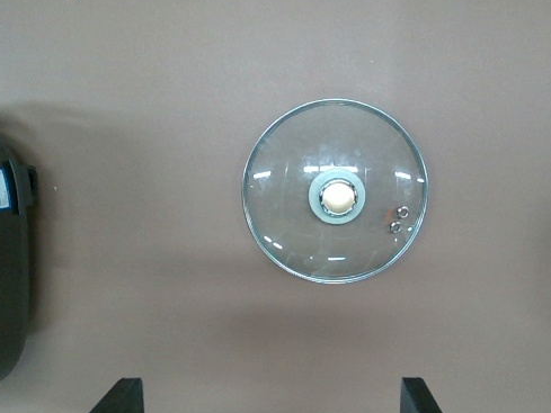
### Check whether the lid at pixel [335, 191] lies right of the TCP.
Yes.

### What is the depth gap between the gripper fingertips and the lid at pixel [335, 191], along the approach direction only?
35.9 centimeters.

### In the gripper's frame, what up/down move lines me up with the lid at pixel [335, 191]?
Up by 6.8 centimeters.

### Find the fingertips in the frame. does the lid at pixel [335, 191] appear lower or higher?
Higher.

